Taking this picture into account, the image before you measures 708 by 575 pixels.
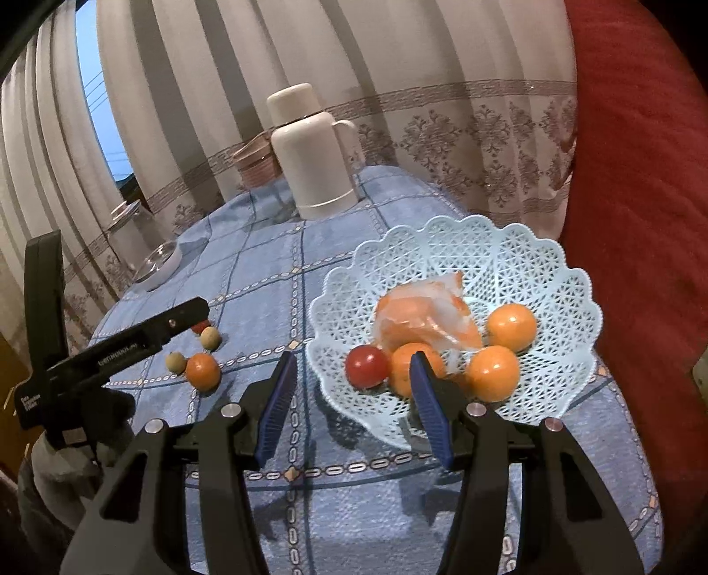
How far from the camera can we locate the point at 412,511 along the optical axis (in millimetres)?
119

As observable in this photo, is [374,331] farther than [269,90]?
No

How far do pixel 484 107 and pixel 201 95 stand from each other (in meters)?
0.701

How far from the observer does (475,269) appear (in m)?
0.243

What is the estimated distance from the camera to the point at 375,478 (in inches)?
5.71

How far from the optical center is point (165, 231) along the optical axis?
1.830 ft

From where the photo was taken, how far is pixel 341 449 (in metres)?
0.168

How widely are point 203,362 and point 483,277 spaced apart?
28.5cm

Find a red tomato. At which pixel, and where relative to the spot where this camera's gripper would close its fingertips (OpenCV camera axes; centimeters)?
(367, 366), offset (0.9, 1.3, 4.1)

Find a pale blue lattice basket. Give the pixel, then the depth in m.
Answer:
(531,247), 0.201 m

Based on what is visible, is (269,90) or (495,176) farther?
(495,176)

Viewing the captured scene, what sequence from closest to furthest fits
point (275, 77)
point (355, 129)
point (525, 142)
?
point (355, 129), point (275, 77), point (525, 142)

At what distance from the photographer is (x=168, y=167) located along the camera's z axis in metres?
0.561

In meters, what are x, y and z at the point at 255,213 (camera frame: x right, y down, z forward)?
(-0.219, -0.177, 0.587)

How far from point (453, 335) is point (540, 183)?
828mm

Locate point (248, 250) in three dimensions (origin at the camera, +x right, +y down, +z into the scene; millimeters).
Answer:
(-182, -71, 456)

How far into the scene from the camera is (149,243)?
524mm

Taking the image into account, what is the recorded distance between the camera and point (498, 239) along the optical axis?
0.227 metres

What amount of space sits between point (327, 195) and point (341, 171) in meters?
0.048
